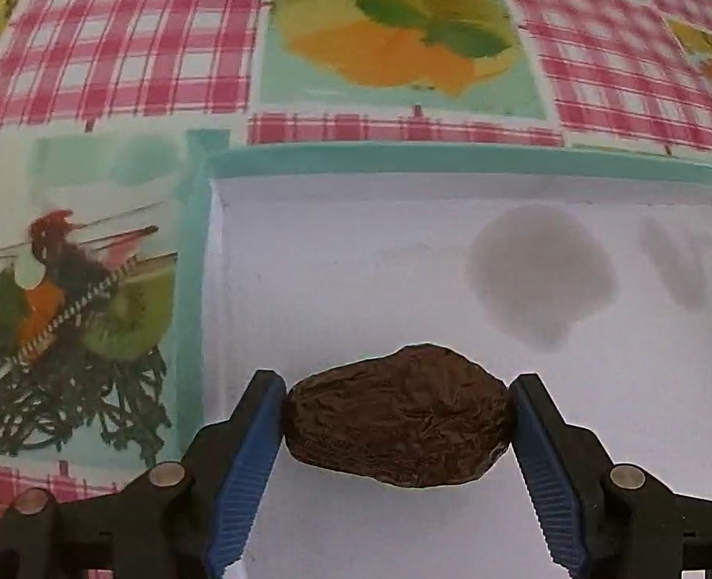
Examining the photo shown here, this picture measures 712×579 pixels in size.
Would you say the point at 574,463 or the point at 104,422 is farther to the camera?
the point at 104,422

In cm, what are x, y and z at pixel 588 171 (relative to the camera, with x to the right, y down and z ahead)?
(8.1, -4.1, 15.3)

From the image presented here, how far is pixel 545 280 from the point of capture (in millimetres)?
163

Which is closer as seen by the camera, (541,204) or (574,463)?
(574,463)

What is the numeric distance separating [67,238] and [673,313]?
0.764 ft

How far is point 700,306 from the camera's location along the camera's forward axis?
0.170 meters

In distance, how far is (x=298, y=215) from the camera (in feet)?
0.510

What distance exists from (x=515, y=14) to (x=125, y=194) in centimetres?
19.4

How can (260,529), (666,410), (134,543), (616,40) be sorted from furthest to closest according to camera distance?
(616,40) > (666,410) > (260,529) > (134,543)

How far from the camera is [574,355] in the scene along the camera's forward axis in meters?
0.157

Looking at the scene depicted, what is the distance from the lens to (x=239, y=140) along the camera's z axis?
162 mm

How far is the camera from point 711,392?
16.1 centimetres

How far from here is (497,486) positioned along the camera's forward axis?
0.468 feet

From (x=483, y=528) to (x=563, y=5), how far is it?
0.255 metres

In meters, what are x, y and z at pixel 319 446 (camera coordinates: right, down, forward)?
(-0.009, 0.039, 0.116)

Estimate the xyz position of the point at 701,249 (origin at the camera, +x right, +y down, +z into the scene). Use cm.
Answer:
(15.5, -1.5, 17.8)

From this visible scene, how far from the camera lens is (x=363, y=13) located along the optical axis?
0.186 metres

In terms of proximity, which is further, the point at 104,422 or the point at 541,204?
the point at 541,204

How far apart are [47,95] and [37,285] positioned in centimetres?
7.8

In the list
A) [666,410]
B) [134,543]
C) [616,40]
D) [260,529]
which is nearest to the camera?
[134,543]

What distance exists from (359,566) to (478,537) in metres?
0.039

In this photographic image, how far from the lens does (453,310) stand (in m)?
0.156

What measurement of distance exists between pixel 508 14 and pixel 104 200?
19.8cm
